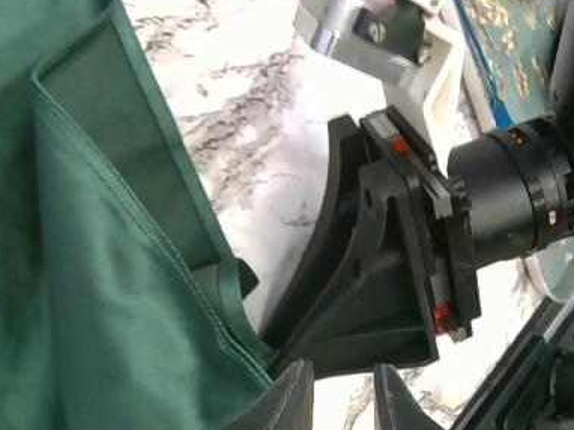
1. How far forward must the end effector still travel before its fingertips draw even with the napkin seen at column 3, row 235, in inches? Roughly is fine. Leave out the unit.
3
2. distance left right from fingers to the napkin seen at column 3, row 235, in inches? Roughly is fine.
5 left
